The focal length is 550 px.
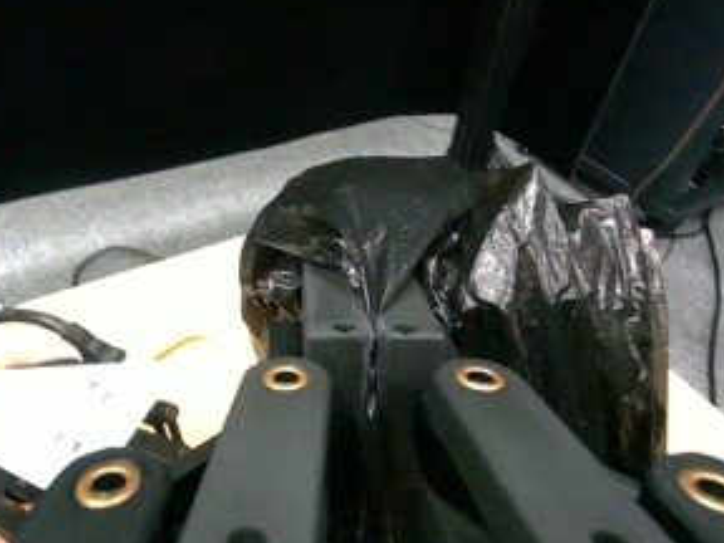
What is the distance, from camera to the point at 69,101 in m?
1.120

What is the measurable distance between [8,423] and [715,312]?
63.07 inches

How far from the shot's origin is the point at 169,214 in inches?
55.80

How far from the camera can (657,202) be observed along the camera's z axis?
5.057 ft

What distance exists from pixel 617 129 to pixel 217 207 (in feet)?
3.476

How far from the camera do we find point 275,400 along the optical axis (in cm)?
6.7

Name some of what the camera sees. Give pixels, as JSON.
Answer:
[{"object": "black plastic bag", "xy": [519, 280]}]

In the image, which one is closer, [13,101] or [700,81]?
[13,101]

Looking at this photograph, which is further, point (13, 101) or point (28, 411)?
point (13, 101)

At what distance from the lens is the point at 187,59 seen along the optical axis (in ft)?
3.929

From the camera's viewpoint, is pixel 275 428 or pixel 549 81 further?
pixel 549 81

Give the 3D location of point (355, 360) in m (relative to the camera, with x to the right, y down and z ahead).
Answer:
(-0.001, 0.013, 0.080)

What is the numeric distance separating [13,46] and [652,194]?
155.7 centimetres

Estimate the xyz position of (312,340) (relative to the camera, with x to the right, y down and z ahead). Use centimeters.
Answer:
(-0.7, 1.0, 7.9)

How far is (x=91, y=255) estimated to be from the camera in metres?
1.282

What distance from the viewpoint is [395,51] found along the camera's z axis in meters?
1.480

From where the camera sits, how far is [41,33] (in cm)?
100.3

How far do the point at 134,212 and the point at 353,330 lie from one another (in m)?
1.480
